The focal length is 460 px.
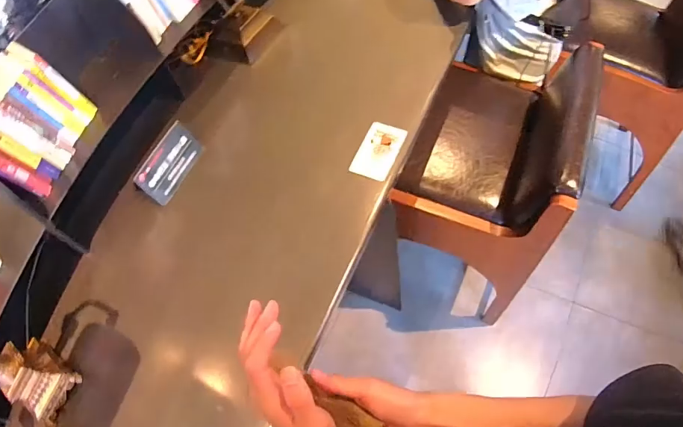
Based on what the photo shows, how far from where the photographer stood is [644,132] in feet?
4.028

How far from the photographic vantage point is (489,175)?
992 mm

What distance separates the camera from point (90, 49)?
82.3 centimetres

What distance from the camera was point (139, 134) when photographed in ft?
3.327

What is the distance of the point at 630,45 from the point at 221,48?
3.978 feet

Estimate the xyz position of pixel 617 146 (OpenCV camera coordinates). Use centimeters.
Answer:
(118.2, -29.7, 170.3)

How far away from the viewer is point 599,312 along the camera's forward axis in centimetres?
158.3

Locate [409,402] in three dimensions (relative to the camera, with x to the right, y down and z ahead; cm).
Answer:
(6.7, 19.0, 43.0)

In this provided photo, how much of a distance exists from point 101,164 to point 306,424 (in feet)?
2.842

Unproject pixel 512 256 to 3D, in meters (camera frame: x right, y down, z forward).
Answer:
(0.380, 0.095, 0.970)

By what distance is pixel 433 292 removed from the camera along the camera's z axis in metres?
1.571

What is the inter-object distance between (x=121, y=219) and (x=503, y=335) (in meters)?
1.276

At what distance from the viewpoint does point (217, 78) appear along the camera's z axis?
1.052 meters

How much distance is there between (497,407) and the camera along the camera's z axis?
1.376 feet

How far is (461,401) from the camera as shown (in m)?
0.426

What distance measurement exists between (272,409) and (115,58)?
0.802 metres
